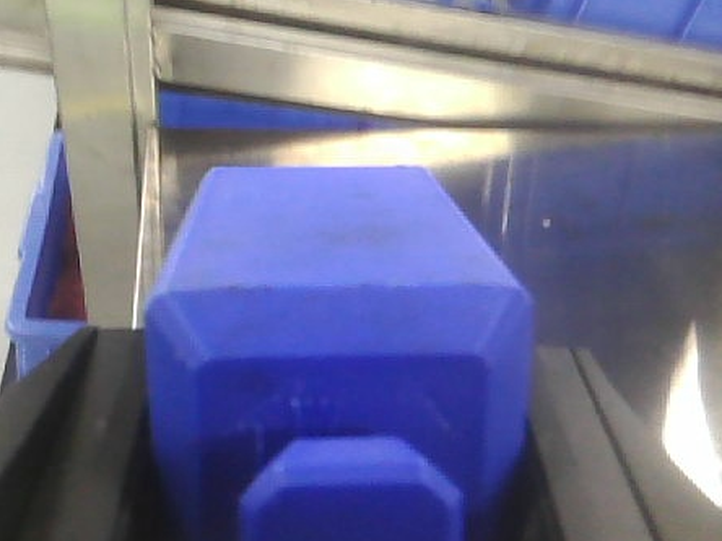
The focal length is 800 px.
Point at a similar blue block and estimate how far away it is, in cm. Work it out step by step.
Position in the image: (329, 302)
Edge pixels: (150, 393), (527, 377)
Span in the image = sqrt((527 - 150)^2 + (393 - 377)^2) = 377 px
Actual span ≈ 4.1 cm
Depth = focal length * actual span / span in the image = 800 * 4.1 / 377 = 8.7 cm
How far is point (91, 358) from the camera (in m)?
0.108
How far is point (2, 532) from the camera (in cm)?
7.4
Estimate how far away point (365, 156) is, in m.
0.559
